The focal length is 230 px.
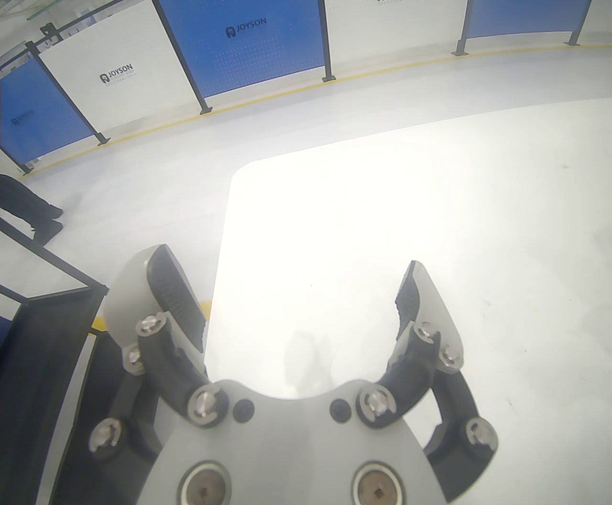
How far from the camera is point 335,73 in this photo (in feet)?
8.042

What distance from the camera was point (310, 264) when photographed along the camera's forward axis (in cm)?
29.6

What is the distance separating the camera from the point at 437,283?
0.249 m

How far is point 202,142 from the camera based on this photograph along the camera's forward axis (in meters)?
2.155

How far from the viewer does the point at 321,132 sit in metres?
1.831

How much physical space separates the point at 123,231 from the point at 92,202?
73.1cm

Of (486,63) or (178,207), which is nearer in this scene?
(178,207)

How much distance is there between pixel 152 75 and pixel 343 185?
3.097 meters

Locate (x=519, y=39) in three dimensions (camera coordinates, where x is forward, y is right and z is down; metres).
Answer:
(2.153, 2.459, -2.350)

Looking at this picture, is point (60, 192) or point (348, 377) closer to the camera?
point (348, 377)

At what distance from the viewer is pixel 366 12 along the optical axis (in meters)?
2.049

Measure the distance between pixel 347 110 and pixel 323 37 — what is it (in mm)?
955

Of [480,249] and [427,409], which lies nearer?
[427,409]

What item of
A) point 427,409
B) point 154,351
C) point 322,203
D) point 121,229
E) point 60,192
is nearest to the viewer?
point 154,351

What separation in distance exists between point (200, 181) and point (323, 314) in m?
1.834

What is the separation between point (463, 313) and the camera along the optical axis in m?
0.225

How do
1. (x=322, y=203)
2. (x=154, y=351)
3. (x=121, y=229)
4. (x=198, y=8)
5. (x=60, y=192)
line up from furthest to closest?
1. (x=60, y=192)
2. (x=198, y=8)
3. (x=121, y=229)
4. (x=322, y=203)
5. (x=154, y=351)

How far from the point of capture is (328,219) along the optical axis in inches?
13.15

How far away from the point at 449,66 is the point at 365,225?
9.640 feet

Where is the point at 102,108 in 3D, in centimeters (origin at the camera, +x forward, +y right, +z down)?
(250.7, -228.5, -168.3)

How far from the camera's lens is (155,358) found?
7.3 centimetres

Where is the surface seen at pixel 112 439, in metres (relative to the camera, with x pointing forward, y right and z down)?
(0.058, -0.051, 0.052)

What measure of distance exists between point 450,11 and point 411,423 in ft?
11.405
